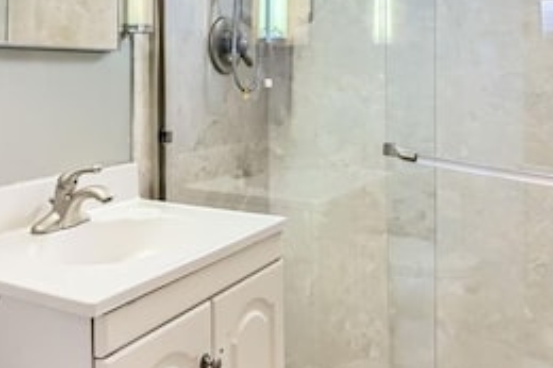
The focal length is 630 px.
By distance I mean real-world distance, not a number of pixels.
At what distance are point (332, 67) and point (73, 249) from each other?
1196mm

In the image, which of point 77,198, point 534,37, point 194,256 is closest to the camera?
point 194,256

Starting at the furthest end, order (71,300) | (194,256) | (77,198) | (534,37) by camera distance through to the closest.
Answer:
(534,37) → (77,198) → (194,256) → (71,300)

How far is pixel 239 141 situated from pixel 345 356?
0.87 m

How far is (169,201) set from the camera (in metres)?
2.05

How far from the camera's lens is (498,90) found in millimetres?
2156

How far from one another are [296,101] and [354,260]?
62 centimetres

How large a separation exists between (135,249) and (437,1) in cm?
131

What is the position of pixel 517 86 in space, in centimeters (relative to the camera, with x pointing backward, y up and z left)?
(-213, 34, -80)

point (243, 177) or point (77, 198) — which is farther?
point (243, 177)

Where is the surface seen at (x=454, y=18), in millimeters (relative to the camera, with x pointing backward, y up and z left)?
(-2138, 578, -606)

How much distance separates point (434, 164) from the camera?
222cm

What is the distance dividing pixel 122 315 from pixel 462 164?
1.46m

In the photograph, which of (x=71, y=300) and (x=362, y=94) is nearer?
(x=71, y=300)

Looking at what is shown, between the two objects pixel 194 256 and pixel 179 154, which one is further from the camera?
pixel 179 154

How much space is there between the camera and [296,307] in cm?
239

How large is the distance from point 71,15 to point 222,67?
69 centimetres

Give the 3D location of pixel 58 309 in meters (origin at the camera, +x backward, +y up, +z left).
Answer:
(-1.10, -0.21, 0.38)

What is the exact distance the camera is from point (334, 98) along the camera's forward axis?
2311mm

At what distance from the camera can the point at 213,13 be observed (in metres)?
2.16

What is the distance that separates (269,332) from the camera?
1.62 m

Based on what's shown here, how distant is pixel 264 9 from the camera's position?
2.27m

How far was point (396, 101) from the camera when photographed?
2.17 metres
